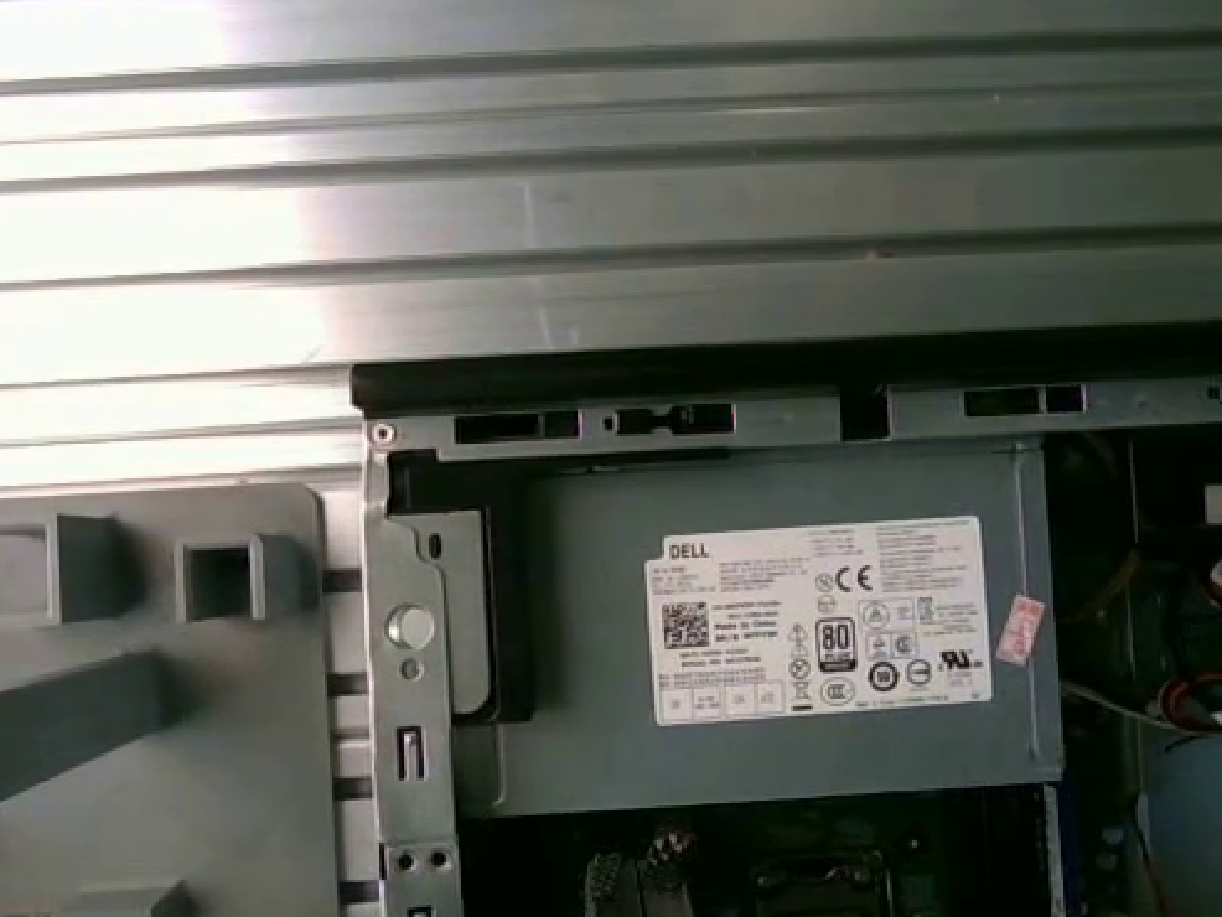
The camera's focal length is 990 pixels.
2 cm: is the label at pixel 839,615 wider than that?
yes

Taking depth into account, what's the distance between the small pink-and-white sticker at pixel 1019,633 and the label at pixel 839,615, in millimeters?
About 42 mm.

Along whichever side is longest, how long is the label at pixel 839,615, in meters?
I'd say 0.077 m.

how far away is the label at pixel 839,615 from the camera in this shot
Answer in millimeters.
I'd estimate 223 mm.

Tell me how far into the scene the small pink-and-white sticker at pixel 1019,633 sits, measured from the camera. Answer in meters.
About 0.223 m from the camera.

